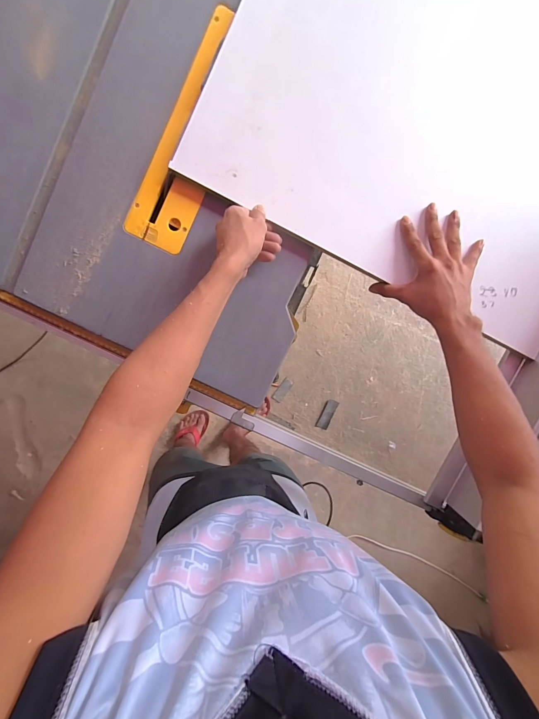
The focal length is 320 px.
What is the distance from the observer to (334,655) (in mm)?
189

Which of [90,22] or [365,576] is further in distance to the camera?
[90,22]

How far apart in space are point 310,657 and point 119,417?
24.5cm

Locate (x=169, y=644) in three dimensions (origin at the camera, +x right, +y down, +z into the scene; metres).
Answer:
(-0.064, 0.183, 0.199)

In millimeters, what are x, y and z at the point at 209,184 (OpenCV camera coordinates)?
(-91, -265, 488)

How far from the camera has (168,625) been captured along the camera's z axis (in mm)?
208

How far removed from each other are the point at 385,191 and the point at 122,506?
537 mm

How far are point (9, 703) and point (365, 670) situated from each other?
0.615 ft

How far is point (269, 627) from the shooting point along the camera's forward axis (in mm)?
205

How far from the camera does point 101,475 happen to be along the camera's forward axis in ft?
0.865

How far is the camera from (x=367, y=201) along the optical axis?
494 mm

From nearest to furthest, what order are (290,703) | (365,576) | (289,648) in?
(290,703) < (289,648) < (365,576)

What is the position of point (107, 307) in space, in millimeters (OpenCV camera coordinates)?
(-263, -83, 518)

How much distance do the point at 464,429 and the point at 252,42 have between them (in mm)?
614

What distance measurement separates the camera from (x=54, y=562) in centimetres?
21.0

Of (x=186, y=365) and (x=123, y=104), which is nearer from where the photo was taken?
(x=186, y=365)

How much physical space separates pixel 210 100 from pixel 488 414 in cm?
57.4

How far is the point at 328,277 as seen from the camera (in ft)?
4.559

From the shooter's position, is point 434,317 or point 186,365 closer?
point 186,365

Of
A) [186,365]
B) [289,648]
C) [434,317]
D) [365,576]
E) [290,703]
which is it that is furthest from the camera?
[434,317]

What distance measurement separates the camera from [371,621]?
0.211 metres

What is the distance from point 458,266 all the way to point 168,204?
453 mm

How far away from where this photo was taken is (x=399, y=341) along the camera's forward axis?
143.8 cm
